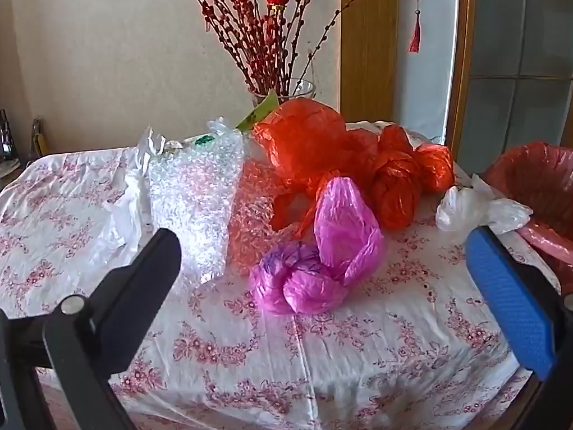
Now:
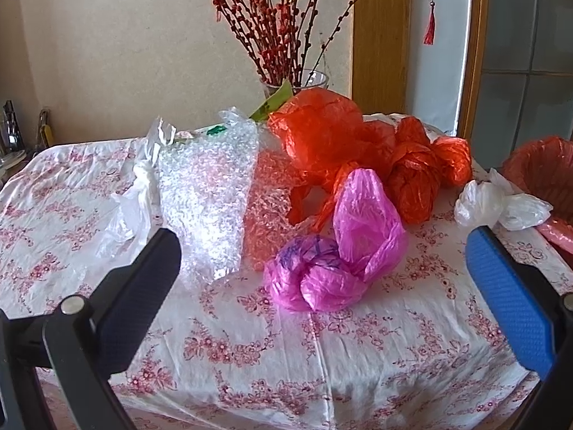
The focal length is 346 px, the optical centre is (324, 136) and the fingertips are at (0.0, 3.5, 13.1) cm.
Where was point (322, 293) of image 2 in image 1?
[304, 297]
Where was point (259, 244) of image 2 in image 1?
[244, 250]
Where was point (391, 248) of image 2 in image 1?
[370, 253]
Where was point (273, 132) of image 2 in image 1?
[257, 142]
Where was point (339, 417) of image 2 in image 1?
[324, 416]
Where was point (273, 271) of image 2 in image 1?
[257, 276]
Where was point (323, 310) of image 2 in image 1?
[305, 312]
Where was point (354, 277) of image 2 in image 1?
[335, 281]
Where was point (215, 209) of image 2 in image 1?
[202, 216]
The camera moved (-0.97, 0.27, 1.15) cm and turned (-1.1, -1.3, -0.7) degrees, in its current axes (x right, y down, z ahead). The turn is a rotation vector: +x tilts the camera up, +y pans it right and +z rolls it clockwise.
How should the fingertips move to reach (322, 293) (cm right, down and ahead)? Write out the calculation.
Match in image 1: (304, 297)
Lens distortion: too large to triangulate
Depth ≈ 22.2 cm
Right of the camera ≈ -0.1 cm
Down from the camera ≈ 10.9 cm
From the fingertips = (right, down, depth) − fingertips = (-0.1, 10.9, 22.2) − (0.0, 3.5, 13.1) = (-0.1, 7.4, 9.1) cm
If I closed now, would that point be between the fingertips? no
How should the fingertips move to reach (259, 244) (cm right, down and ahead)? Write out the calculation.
Match in image 1: (244, 250)
Lens distortion: small
Without the rotation = (244, 250) rotated by (1.1, 1.3, 0.7) degrees = (251, 241)
Shift in x = 251 − 259 = -8 px, too small to triangulate
Depth ≈ 26.6 cm
Right of the camera ≈ -5.2 cm
Down from the camera ≈ 8.7 cm
From the fingertips = (right, down, depth) − fingertips = (-5.2, 8.7, 26.6) − (0.0, 3.5, 13.1) = (-5.2, 5.2, 13.5) cm
If I closed now, would that point be between the fingertips? no
